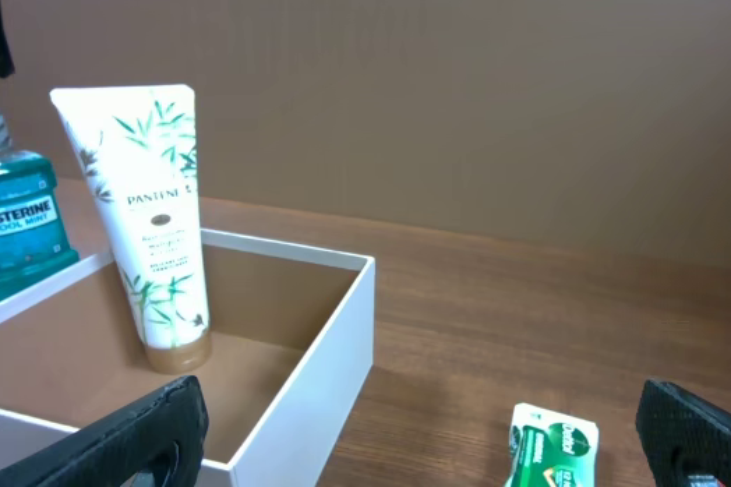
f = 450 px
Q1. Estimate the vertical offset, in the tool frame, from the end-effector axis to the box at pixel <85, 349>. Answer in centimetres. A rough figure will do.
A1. Down by 13 cm

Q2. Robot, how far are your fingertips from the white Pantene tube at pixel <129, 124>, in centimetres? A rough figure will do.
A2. 28 cm

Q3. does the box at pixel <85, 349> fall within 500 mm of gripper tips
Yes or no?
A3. Yes

